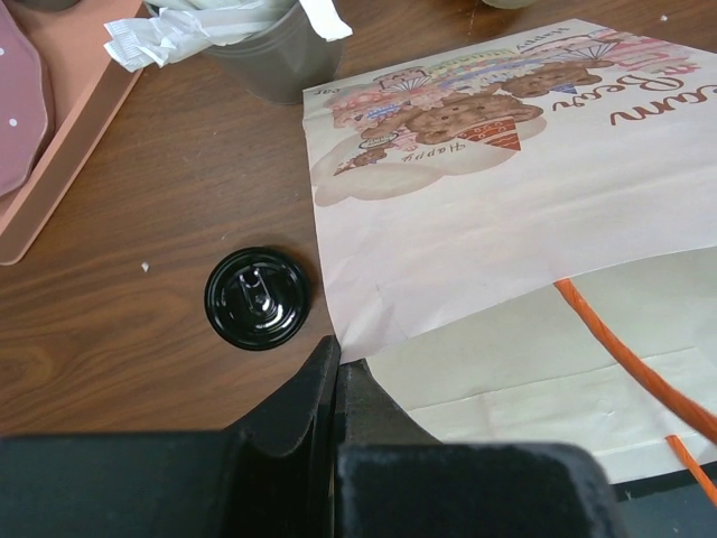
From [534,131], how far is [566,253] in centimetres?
7.7

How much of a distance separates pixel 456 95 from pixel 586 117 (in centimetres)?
7.6

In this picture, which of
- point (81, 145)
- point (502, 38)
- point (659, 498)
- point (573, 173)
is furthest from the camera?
point (659, 498)

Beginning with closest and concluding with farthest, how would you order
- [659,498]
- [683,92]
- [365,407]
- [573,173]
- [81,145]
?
[365,407]
[573,173]
[683,92]
[81,145]
[659,498]

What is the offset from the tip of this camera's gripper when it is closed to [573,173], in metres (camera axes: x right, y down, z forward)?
(0.088, -0.063, 0.019)

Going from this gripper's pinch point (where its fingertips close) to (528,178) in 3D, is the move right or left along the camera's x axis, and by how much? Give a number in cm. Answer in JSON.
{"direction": "right", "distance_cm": 7.1}

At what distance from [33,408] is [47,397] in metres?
0.021

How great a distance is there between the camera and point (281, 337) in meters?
0.383

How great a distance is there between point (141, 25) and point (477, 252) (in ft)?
0.561

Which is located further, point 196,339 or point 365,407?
point 196,339

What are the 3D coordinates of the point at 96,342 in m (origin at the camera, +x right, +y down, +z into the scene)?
(-0.265, 0.069, 0.426)

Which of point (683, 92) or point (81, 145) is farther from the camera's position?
point (81, 145)

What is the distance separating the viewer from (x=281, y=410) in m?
0.085

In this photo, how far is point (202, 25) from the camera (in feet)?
0.618

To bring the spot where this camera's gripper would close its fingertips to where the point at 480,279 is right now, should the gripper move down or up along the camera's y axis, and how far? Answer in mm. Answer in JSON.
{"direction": "up", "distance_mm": 22}

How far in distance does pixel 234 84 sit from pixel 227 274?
16.7cm

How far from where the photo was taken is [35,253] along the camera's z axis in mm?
413

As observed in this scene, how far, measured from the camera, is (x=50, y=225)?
408 mm

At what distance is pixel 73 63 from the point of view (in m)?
0.369

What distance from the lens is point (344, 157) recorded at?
21.8cm

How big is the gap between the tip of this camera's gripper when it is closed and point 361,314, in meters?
0.019

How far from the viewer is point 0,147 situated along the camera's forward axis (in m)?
0.367

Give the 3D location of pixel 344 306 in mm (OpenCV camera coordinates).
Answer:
(-7, 11, 139)

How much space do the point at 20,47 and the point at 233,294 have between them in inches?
10.22

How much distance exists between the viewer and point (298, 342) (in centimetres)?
42.1

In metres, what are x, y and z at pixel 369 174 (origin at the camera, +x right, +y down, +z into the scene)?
(0.001, -0.044, 0.194)
